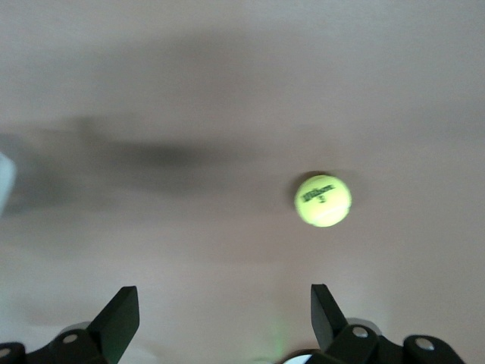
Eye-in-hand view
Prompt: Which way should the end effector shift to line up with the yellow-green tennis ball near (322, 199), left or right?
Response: The answer is right.

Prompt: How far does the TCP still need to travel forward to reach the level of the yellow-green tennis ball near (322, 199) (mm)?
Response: Approximately 199 millimetres.

